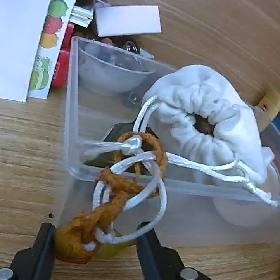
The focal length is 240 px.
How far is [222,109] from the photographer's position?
0.364ft

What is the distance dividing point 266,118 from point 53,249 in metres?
0.295

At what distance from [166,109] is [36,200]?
10.1 cm

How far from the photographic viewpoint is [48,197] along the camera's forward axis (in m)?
0.150

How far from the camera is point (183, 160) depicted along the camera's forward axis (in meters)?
0.105

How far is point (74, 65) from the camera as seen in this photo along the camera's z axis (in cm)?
14.7

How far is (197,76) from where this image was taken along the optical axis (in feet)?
0.426

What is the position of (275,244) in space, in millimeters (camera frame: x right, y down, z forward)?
(167, 114, 230)

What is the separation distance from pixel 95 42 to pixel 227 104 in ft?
0.462

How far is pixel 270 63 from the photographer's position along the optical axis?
0.394 meters

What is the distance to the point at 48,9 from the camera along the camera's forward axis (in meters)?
0.177

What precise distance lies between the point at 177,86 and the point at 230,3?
0.292 metres

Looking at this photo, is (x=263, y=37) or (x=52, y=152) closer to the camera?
(x=52, y=152)

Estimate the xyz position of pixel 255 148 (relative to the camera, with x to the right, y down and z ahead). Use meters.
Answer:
(0.058, 0.003, 0.110)

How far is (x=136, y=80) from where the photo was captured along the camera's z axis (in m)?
0.250

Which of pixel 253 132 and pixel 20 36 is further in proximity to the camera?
pixel 20 36

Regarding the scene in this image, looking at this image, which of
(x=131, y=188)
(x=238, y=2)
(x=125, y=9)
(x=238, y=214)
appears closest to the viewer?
(x=131, y=188)
